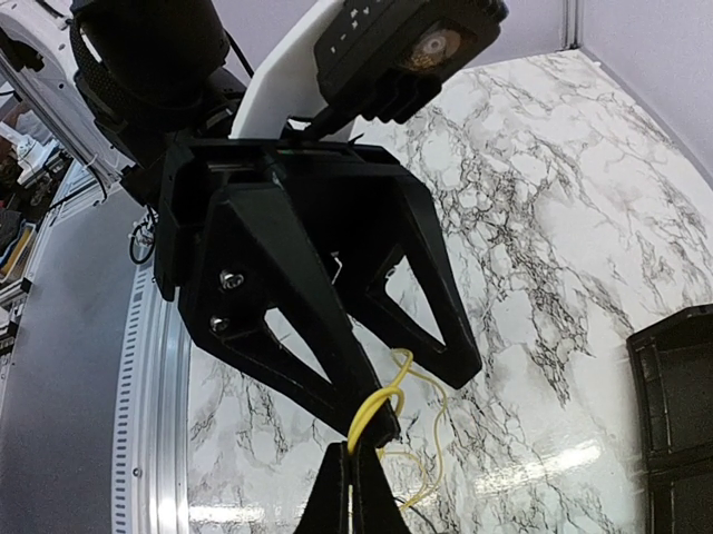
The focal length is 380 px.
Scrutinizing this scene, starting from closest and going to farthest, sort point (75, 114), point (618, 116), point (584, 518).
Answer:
1. point (584, 518)
2. point (618, 116)
3. point (75, 114)

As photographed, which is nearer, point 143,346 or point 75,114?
point 143,346

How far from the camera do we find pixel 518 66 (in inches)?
21.98

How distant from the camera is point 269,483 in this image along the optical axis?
323 millimetres

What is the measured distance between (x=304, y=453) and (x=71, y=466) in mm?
362

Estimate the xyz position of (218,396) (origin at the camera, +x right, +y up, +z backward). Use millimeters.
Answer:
(-141, -145, -389)

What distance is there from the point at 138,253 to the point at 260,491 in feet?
1.402

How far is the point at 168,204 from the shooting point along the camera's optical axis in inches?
4.44

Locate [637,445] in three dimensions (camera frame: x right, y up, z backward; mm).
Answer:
(255, -159, -244)

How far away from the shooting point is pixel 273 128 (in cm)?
12.9

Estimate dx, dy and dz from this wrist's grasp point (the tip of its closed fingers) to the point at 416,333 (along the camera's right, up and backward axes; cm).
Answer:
(2.6, 2.5, -5.3)

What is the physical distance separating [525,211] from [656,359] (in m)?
0.222

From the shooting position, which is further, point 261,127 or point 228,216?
point 261,127

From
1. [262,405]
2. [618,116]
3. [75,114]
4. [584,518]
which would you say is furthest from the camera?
[75,114]

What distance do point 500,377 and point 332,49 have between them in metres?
0.313

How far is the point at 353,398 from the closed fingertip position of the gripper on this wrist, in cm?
1.7

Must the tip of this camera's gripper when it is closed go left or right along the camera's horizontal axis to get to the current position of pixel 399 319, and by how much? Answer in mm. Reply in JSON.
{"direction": "right", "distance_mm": 20}

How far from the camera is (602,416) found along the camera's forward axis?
270 mm

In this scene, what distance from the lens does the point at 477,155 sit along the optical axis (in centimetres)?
47.2

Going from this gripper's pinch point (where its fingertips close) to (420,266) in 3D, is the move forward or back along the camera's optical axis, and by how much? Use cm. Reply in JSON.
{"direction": "forward", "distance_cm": 4.5}

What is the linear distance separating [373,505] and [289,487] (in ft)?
1.007

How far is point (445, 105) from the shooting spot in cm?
54.6

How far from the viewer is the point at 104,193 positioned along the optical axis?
2.343 feet

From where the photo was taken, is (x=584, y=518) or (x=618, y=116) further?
(x=618, y=116)

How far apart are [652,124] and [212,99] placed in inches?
23.11

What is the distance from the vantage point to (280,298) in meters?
0.102

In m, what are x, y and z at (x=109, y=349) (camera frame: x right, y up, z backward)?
(-0.344, -0.124, -0.476)
